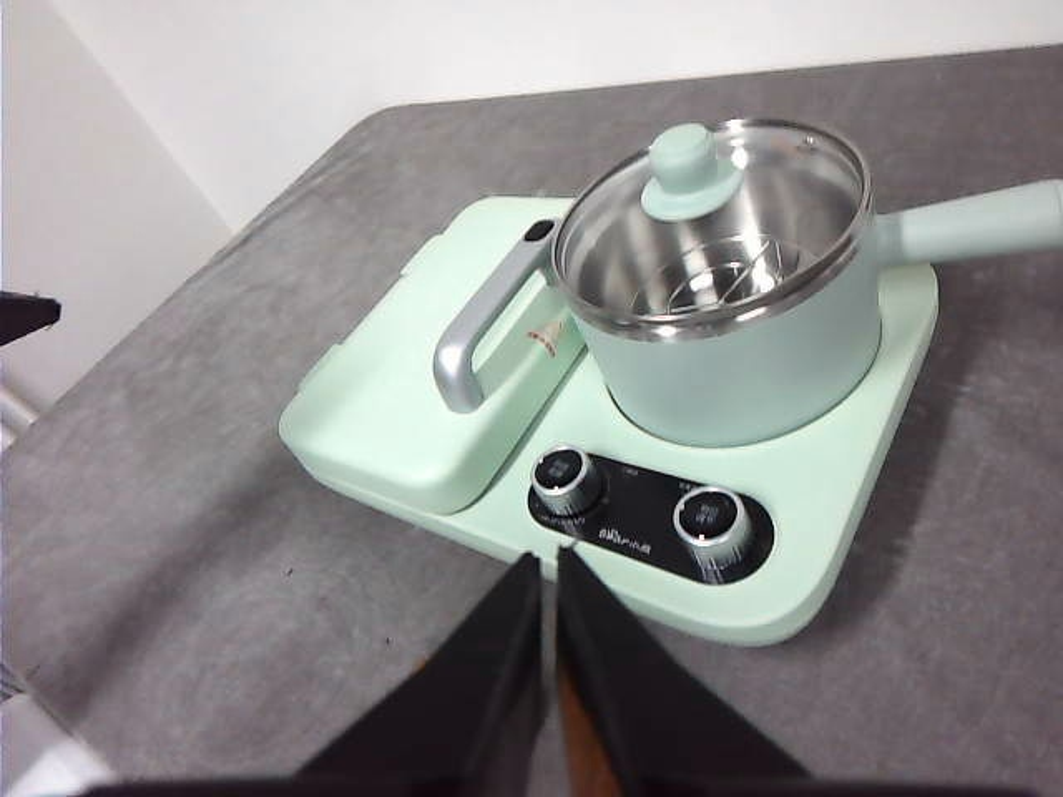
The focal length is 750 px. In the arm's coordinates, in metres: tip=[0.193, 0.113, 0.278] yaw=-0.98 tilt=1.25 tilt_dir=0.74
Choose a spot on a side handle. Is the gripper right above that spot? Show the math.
Side handle: pixel (452, 366)
Where the gripper would land: below the image
Offset right in the image: about -0.111 m
Offset up in the image: about 0.248 m
Image right, in the arm's axes = (cos(yaw), sin(yaw)) = (cos(-0.98), sin(-0.98)) = (0.557, -0.830)
Image up, in the arm's axes = (-sin(yaw), cos(yaw)) = (0.830, 0.557)
Move = offset right * image right + offset up * image up = -0.111 * (0.557, -0.830) + 0.248 * (0.830, 0.557) = (0.144, 0.230) m
New position = tip + move = (0.193, 0.113) + (0.144, 0.230) = (0.337, 0.343) m
Length of the move = sqrt(0.144^2 + 0.230^2) = 0.271 m
Lined up (within 0.02 m)? 0.271 >= 0.02, so no
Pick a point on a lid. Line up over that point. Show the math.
Lid: pixel (724, 223)
Where the gripper would land: below the image
Offset right in the image: about 0.049 m
Offset up in the image: about 0.238 m
Image right, in the arm's axes = (cos(yaw), sin(yaw)) = (cos(-0.98), sin(-0.98)) = (0.557, -0.830)
Image up, in the arm's axes = (-sin(yaw), cos(yaw)) = (0.830, 0.557)
Move = offset right * image right + offset up * image up = 0.049 * (0.557, -0.830) + 0.238 * (0.830, 0.557) = (0.225, 0.092) m
New position = tip + move = (0.193, 0.113) + (0.225, 0.092) = (0.418, 0.205) m
Length of the move = sqrt(0.225^2 + 0.092^2) = 0.243 m
Already lined up (within 0.02 m)? 0.243 >= 0.02, so no
